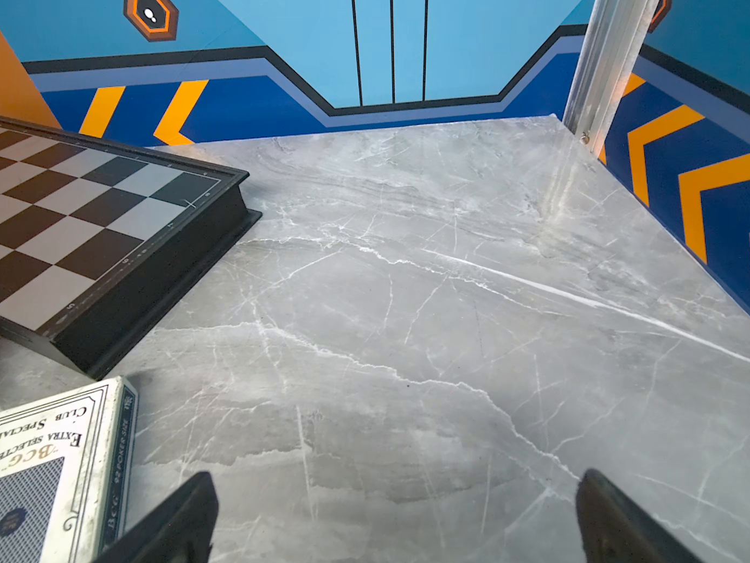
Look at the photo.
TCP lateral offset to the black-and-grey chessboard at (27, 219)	Left by 26cm
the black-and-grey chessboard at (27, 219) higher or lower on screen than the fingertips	Higher
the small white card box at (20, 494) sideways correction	Left by 16cm
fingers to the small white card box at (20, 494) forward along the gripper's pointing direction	4cm
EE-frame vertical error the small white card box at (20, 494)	Down by 6cm
